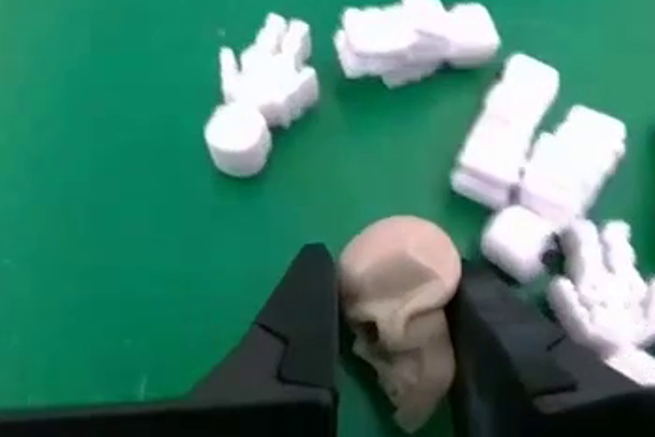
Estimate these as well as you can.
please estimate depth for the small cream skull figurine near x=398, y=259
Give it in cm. 8.8
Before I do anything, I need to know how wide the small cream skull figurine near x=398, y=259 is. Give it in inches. 0.6
